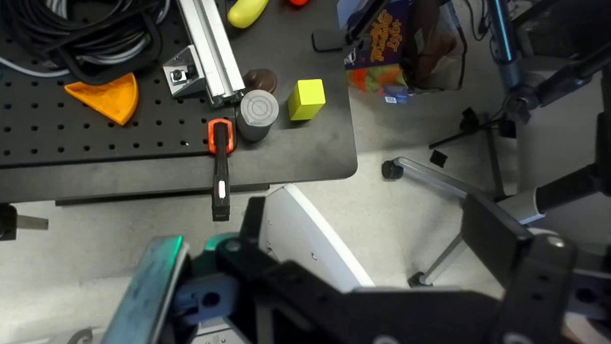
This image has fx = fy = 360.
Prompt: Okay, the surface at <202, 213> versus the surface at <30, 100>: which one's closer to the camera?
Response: the surface at <30, 100>

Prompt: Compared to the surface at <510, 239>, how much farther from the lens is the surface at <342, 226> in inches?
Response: 43.6 inches

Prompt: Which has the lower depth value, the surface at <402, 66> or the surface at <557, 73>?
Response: the surface at <557, 73>

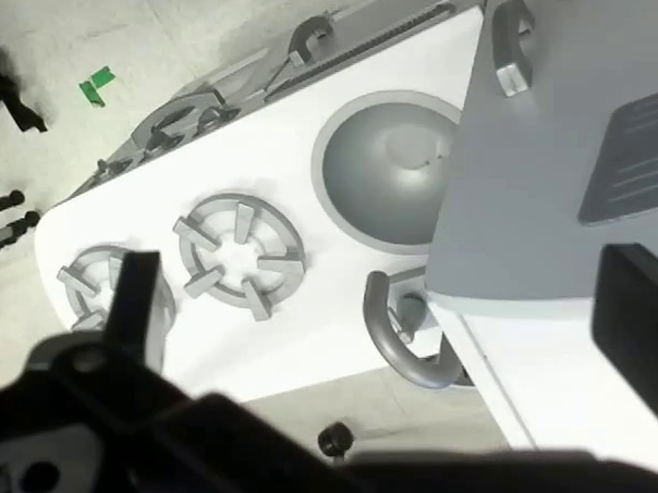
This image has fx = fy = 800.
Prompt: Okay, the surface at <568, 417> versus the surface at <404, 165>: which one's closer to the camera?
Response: the surface at <568, 417>

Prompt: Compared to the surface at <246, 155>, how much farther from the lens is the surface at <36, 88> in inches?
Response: 20.1 inches

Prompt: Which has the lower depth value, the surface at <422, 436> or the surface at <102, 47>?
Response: the surface at <102, 47>

